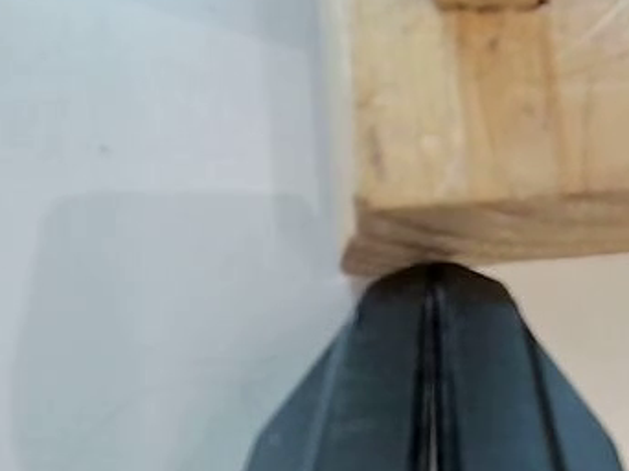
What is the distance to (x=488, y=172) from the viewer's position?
0.072 m

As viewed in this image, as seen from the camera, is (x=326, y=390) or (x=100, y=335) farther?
(x=100, y=335)

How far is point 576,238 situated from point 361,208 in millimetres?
37

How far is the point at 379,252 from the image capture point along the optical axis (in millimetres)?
87

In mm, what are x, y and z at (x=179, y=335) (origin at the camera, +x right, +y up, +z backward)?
(-21, -16, -96)

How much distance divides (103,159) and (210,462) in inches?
2.23

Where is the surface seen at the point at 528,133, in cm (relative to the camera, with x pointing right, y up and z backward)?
(2.9, 1.4, -7.3)

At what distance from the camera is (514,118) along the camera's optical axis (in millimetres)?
74

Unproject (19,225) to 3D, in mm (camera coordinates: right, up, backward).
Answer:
(-48, 1, -105)

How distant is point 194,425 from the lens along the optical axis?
90 mm

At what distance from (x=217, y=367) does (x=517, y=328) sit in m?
0.050

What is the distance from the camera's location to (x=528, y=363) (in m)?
0.062

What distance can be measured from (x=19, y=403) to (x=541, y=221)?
3.28 inches

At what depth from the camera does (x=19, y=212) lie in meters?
0.106

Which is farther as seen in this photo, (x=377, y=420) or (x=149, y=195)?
(x=149, y=195)

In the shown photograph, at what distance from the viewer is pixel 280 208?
4.05 inches

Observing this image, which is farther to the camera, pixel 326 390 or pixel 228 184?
pixel 228 184

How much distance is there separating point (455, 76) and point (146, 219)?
5.9cm

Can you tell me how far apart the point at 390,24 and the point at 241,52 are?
44 mm

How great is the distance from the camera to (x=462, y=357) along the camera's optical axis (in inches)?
2.53

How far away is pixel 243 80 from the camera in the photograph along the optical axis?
114 mm
